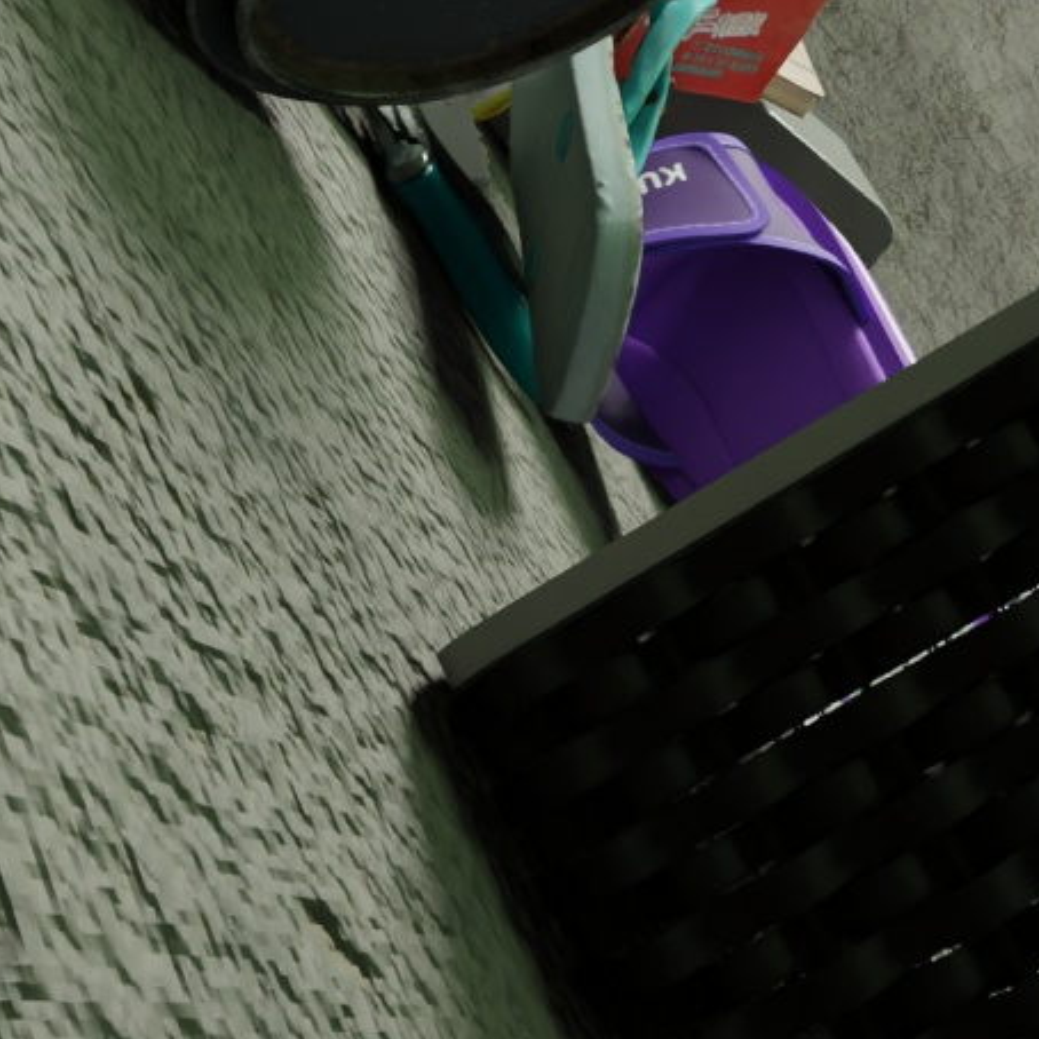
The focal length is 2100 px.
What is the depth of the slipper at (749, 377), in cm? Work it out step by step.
Edge pixels: (693, 133), (478, 674)
Physical size across the view ≈ 19.1 cm
Size in pixels = √((693 - 478)² + (674 - 133)²) = 582 px
Depth = focal length · physical size / size in pixels = 2100 · 19.1 / 582 = 68.9 cm
